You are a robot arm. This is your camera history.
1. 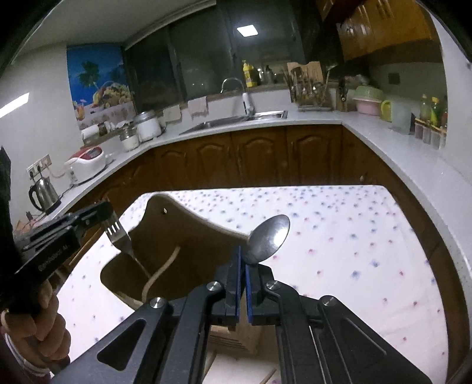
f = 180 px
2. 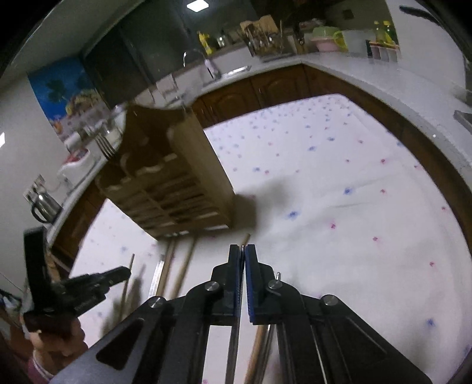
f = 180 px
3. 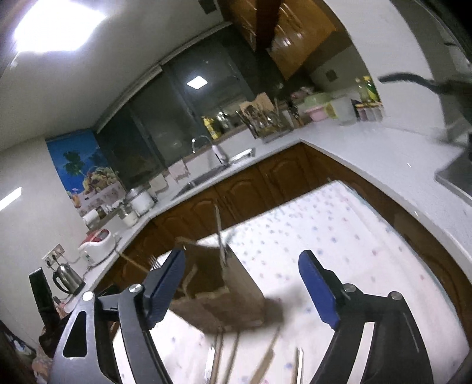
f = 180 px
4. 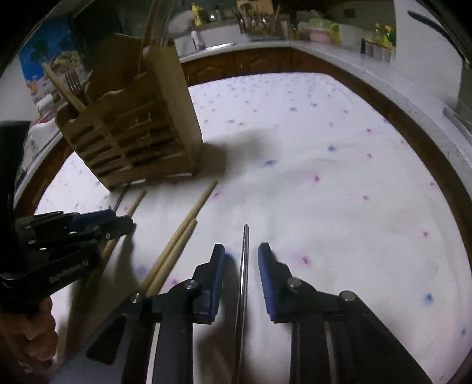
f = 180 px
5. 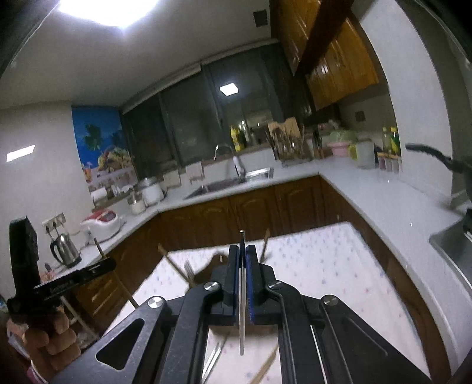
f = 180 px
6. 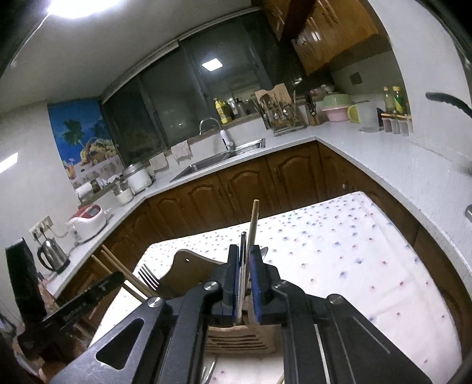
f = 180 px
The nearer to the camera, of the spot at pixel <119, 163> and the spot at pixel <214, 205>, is the spot at pixel <214, 205>.
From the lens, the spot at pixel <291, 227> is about 45.3 cm away.
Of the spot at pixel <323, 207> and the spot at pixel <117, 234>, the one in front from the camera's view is the spot at pixel <323, 207>.
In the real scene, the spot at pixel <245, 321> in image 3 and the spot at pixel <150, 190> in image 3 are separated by 206.6 cm, point to point.
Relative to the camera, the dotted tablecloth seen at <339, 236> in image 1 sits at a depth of 28.4 cm.
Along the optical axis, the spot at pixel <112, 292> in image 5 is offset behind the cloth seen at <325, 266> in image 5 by 45.0 cm.
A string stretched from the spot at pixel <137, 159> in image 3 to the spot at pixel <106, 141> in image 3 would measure 63.7 cm.
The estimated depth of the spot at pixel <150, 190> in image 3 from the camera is 198.8 cm.
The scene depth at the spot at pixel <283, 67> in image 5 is 155.3 cm.
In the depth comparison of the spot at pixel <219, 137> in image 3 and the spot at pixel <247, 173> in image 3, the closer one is the spot at pixel <247, 173> in image 3.
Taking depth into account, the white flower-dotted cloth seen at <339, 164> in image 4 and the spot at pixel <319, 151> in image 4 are 2.8 cm apart.
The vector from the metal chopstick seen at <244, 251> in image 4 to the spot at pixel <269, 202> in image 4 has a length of 4.6 cm.
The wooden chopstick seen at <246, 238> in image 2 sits 20.8 cm from the camera.
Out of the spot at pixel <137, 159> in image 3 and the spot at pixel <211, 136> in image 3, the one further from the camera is the spot at pixel <137, 159> in image 3.
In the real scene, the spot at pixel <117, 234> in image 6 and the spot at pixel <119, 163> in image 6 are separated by 134.2 cm, point to point.
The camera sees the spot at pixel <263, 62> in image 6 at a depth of 138.9 cm.
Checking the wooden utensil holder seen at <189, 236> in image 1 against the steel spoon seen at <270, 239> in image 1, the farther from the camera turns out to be the wooden utensil holder.
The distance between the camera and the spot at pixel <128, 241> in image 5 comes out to 116.5 cm.
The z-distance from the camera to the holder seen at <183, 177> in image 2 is 17.2 cm.
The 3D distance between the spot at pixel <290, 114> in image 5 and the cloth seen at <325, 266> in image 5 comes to 170.9 cm.
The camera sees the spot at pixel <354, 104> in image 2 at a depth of 30.8 cm.
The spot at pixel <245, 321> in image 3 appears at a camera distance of 26.3 cm.
